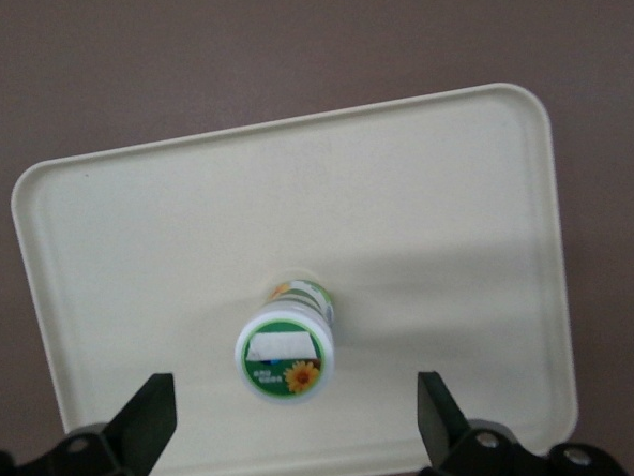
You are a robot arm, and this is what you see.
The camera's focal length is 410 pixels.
Is the green gum near x=287, y=351 set back farther from the camera than the spot at x=267, y=284?
Answer: no
What's the camera's distance to the spot at x=328, y=293 (cm)? Round it. Just the number.
Answer: 31
Estimate how far from the lens the spot at x=616, y=73 is. (in cm) Round it. Just the number.
Answer: 28
What's the distance to the spot at x=94, y=140 from the camera position (cm)? Round it. Just the number.
Answer: 31
Along the viewing direction, how far away is the spot at x=161, y=32 (cm)? Round it. Just the number.
Answer: 30
